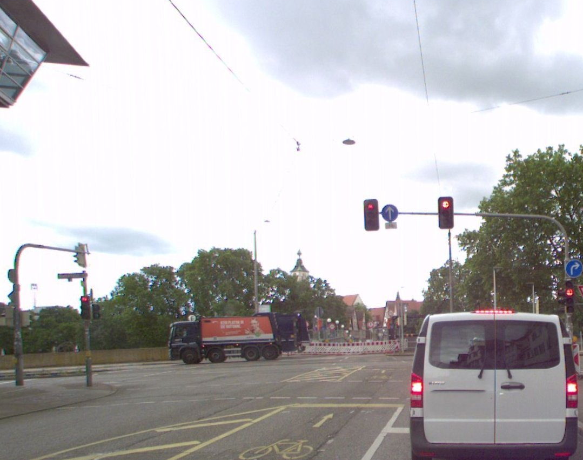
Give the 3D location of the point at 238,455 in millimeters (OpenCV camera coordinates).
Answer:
(-724, 2984, 7183)

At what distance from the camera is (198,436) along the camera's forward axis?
8.92 meters

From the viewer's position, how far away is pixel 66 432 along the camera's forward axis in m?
10.4

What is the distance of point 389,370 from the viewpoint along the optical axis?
858 inches

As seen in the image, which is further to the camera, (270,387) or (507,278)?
(507,278)

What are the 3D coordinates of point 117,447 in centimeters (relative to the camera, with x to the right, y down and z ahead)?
(-247, 321, 843)

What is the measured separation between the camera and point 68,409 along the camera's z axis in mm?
14989

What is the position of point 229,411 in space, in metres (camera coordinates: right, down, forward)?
(-1.29, 3.82, 11.67)

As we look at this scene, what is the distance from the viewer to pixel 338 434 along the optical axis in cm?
827

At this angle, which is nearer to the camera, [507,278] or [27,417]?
[27,417]

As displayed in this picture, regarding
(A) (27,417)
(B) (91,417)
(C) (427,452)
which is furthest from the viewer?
(A) (27,417)

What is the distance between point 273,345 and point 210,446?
3374 centimetres

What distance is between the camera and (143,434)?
9390mm

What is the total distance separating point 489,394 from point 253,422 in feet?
19.8

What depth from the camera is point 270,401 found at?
42.1 ft

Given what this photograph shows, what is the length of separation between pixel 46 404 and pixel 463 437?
46.9 ft

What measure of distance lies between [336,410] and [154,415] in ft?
12.6

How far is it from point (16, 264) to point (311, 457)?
21762 millimetres

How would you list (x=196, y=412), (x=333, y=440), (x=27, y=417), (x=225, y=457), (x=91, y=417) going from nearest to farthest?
(x=225, y=457) → (x=333, y=440) → (x=196, y=412) → (x=91, y=417) → (x=27, y=417)

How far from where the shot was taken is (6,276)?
25.5 metres

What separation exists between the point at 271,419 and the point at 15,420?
20.8 ft

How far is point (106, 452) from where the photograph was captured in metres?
8.15

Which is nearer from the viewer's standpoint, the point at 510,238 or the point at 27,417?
the point at 27,417
